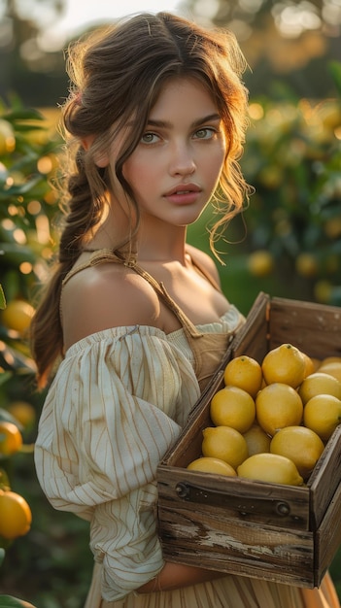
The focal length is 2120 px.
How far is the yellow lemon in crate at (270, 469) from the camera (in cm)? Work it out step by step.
Edge pixels: (236, 470), (303, 480)
True size ≈ 7.4 cm
Apparent size = √((303 - 236)² + (480 - 470)²) = 68 px
Depth = focal length · true size / apparent size = 2120 · 7.4 / 68 = 230.7 cm
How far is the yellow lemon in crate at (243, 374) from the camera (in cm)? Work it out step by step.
Edge pixels: (225, 368), (262, 383)
True size ≈ 4.6 cm
Apparent size = √((262 - 225)² + (383 - 368)²) = 40 px
Depth = focal length · true size / apparent size = 2120 · 4.6 / 40 = 243.8 cm
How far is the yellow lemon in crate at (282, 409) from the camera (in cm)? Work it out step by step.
Edge pixels: (273, 383), (273, 435)
True size ≈ 6.0 cm
Apparent size = 435 - 383 = 52 px
Depth = focal length · true size / apparent size = 2120 · 6.0 / 52 = 244.6 cm
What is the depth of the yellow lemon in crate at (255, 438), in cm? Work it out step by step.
Edge pixels: (254, 424), (262, 453)
True size ≈ 3.5 cm
Apparent size = √((262 - 254)² + (453 - 424)²) = 30 px
Depth = focal length · true size / apparent size = 2120 · 3.5 / 30 = 247.3 cm
